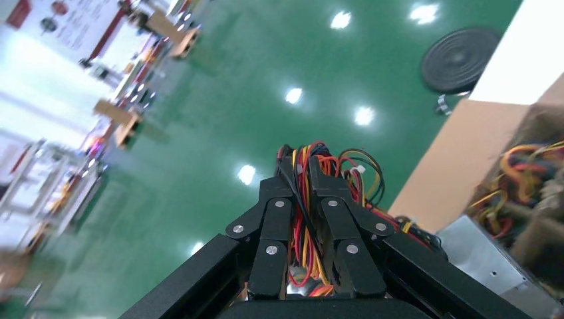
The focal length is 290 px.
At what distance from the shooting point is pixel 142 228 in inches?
78.52

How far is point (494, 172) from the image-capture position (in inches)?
20.67

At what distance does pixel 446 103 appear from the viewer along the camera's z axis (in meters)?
1.226

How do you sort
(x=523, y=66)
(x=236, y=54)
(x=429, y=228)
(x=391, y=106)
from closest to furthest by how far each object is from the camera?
(x=429, y=228), (x=523, y=66), (x=391, y=106), (x=236, y=54)

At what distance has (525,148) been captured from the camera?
0.499 m

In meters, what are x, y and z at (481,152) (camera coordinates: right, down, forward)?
(0.381, -0.020, 0.550)

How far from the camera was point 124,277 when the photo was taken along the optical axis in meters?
1.902

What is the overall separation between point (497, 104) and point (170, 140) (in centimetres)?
209.4

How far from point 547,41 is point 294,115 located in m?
1.114

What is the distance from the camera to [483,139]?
1.830 ft

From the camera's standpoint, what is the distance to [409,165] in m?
1.275

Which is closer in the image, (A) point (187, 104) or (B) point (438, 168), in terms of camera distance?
(B) point (438, 168)

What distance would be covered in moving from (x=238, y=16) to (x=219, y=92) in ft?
2.488

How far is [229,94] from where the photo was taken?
6.794 feet

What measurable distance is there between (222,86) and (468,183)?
188.4 centimetres

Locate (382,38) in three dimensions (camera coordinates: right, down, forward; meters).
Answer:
(0.561, -0.696, 1.610)

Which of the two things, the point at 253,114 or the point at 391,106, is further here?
the point at 253,114

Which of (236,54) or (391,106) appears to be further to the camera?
(236,54)

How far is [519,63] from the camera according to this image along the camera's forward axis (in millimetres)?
848

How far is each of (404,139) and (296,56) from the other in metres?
0.919

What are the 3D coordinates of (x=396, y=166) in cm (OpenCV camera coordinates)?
(51.5, 1.5, 130.8)

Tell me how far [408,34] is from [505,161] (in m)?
1.248

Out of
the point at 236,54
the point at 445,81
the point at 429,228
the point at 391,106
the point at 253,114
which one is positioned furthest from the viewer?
the point at 236,54
